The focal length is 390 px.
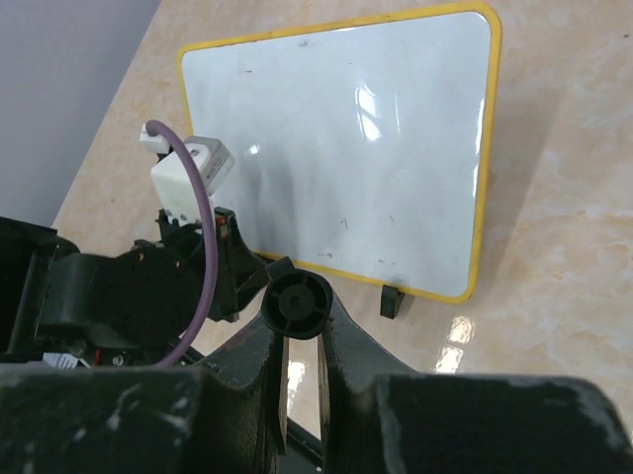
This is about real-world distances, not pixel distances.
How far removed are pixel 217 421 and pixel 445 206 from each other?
264 millimetres

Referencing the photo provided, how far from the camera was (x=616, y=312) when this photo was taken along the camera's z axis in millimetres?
276

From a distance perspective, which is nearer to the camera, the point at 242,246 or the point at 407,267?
the point at 407,267

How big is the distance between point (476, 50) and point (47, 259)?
0.29 meters

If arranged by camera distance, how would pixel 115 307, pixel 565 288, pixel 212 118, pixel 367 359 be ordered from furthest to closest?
pixel 212 118
pixel 565 288
pixel 115 307
pixel 367 359

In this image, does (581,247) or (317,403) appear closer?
(581,247)

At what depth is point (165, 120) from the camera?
24.04 inches

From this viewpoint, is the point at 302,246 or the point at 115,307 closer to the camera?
the point at 115,307

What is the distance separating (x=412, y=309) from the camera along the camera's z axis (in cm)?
34.7

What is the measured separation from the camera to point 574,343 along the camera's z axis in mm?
283

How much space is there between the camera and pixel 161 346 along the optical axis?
0.23 metres

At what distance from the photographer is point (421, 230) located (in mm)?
300

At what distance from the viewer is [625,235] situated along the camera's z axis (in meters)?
0.29

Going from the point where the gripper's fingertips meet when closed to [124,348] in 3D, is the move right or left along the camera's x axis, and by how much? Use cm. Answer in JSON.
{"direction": "left", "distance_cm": 10.3}

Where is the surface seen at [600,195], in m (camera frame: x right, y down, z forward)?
(0.223, -0.035, 0.300)

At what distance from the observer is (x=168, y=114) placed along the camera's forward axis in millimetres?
611

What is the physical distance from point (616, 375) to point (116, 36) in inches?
34.91

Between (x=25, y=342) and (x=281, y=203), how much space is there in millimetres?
222

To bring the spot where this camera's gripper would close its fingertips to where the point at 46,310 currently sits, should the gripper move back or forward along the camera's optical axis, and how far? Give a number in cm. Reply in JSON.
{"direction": "forward", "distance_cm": 5.2}

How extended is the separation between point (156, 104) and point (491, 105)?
0.56m

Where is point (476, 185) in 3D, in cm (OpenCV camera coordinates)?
(10.9, -3.8, 26.4)

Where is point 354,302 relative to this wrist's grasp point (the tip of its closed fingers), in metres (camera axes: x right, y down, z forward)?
(0.041, 0.040, 0.226)

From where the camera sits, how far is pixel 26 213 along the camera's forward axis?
700 millimetres

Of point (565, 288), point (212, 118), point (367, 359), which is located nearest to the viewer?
point (367, 359)

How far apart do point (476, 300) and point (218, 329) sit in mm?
281

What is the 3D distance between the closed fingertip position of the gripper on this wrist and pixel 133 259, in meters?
0.12

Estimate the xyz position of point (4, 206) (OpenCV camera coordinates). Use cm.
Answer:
(-54.6, -5.8, 67.1)
